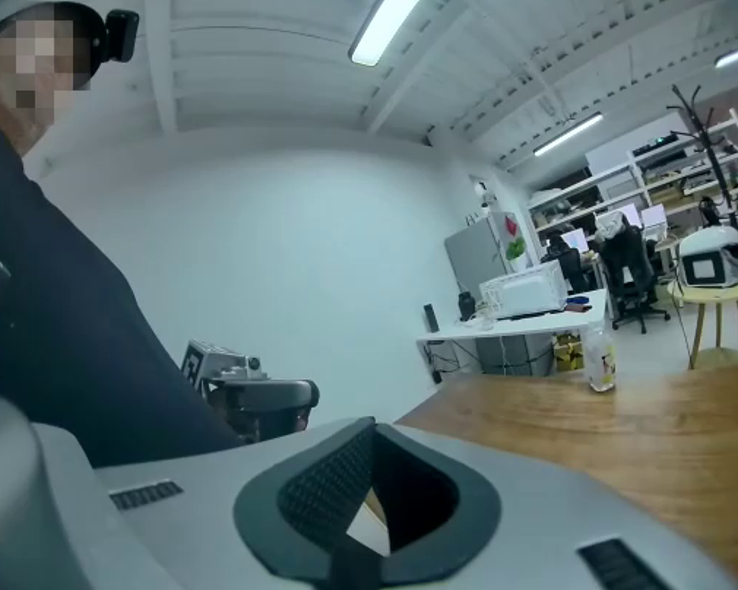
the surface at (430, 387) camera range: 5.4 ft
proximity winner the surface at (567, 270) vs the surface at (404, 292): the surface at (404, 292)
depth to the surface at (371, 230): 5.6 ft
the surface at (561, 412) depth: 1.2 ft
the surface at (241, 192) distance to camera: 4.3 ft
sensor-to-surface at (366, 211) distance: 5.6 ft
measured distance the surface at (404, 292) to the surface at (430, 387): 2.6 ft
